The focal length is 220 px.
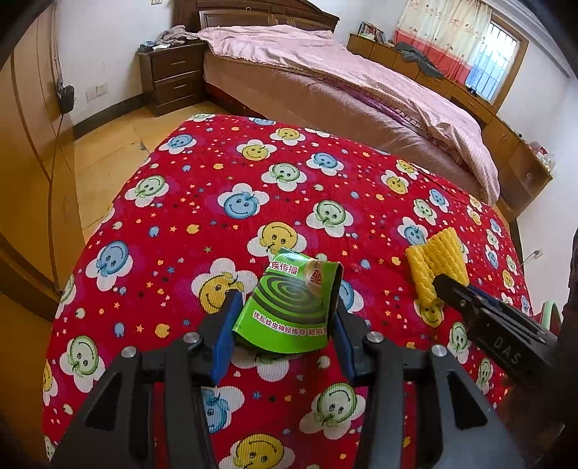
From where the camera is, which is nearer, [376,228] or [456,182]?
[376,228]

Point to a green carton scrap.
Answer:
(292, 310)

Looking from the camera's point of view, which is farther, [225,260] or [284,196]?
[284,196]

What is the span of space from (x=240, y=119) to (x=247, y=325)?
250 mm

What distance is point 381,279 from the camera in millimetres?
155

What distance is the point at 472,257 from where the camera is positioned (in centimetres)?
19.3

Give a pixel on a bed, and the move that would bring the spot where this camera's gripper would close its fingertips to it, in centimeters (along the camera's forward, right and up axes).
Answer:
(325,83), offset (66.7, 17.2, 72.1)

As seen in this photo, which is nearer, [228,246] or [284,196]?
[228,246]

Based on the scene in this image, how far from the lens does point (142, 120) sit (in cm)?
117.7

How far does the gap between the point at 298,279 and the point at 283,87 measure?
1.091 meters

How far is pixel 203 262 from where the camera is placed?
0.452 feet

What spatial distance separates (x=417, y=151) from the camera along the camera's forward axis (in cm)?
67.4

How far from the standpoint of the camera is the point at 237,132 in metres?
0.232

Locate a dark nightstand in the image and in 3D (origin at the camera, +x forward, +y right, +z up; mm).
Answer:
(173, 79), at (1077, -769, 1085)

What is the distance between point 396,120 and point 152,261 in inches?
35.58

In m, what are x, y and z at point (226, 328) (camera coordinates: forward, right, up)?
(0.087, -0.025, -0.038)

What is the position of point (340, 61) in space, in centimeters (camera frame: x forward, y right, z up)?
(104.0, 34.1, 111.8)

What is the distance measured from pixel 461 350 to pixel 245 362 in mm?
175

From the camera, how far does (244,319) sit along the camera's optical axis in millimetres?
97

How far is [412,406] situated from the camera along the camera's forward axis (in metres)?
0.099
